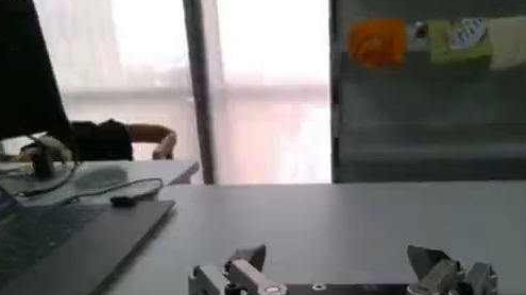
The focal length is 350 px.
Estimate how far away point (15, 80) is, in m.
0.798
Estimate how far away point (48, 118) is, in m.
0.868
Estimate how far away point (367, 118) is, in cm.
155.3
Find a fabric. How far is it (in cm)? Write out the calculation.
Position in the image: (377, 45)
Edges: (349, 44), (406, 44)
Span in the image = 406 − 349 = 57 px
Actual span ≈ 18.4 cm
Distance from the camera = focal length × actual span / span in the image = 350 × 18.4 / 57 = 113.0 cm
